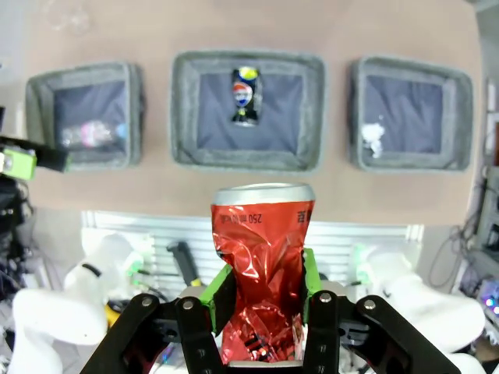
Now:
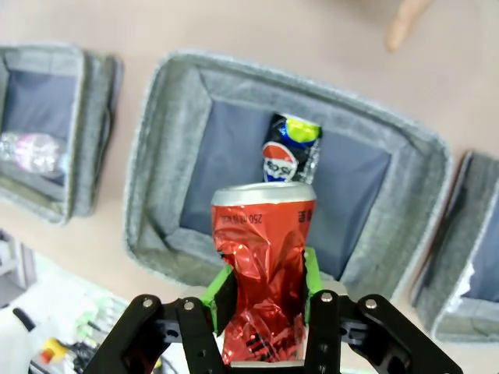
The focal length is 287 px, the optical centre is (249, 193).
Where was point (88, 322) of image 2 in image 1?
[138, 270]
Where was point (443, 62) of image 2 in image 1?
[320, 19]
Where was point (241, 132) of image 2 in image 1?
[219, 86]
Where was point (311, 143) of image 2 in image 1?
[255, 79]
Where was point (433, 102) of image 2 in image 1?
[319, 42]
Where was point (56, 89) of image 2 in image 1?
[98, 92]
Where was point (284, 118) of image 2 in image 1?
[239, 71]
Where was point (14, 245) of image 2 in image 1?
[40, 273]
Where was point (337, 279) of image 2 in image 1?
[295, 153]
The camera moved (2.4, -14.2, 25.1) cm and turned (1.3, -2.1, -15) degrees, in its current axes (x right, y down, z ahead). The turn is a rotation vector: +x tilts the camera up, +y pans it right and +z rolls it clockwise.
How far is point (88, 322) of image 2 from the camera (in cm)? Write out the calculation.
Match in image 1: (138, 270)
Lens distortion: too large to triangulate
Depth by eye ≈ 54.5 cm
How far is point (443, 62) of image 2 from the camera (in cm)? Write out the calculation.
Match in image 1: (320, 19)
Lens distortion: too large to triangulate
Depth by eye ≈ 25.8 cm
